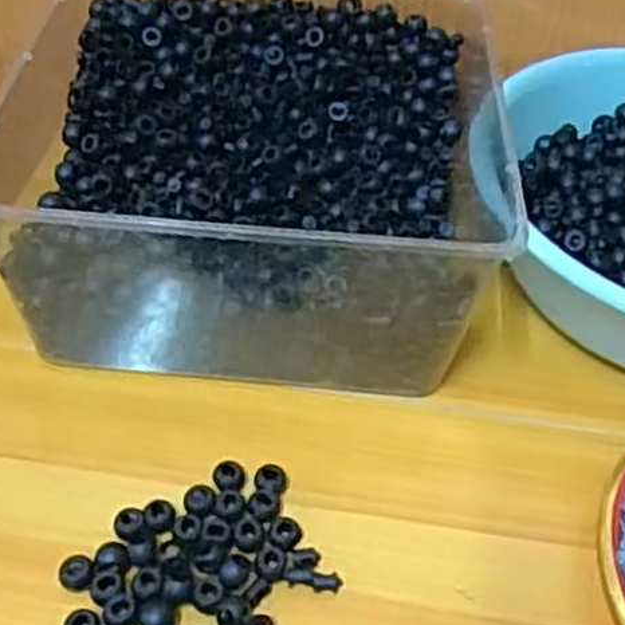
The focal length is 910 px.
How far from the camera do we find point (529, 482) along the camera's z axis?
54.3 cm

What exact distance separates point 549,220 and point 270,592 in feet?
1.010

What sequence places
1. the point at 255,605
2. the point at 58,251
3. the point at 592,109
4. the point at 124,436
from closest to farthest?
the point at 255,605, the point at 58,251, the point at 124,436, the point at 592,109

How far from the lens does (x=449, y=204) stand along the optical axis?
60.0 cm

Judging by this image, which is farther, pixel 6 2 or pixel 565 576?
pixel 6 2

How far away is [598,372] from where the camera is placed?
0.582 metres

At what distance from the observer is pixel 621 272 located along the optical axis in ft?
1.947

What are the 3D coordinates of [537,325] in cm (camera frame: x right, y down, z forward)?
(14.6, 0.8, 60.3)

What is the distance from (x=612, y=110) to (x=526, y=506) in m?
0.309

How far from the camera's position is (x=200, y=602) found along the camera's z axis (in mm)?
455

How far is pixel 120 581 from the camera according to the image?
459 mm

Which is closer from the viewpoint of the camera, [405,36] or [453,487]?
[453,487]

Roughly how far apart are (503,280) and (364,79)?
0.554 ft

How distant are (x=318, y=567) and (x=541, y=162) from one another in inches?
12.87

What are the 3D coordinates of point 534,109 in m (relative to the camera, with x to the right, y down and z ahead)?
(0.158, -0.145, 0.647)

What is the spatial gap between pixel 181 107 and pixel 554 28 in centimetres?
28.3

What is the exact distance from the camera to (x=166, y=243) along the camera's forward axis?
1.680 feet

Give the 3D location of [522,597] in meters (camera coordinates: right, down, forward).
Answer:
(0.108, 0.147, 0.489)

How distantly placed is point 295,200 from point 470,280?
15.0cm

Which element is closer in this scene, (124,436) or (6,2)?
(124,436)

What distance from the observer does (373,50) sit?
629 millimetres

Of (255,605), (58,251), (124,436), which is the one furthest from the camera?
(124,436)

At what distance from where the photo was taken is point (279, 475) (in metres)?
0.506
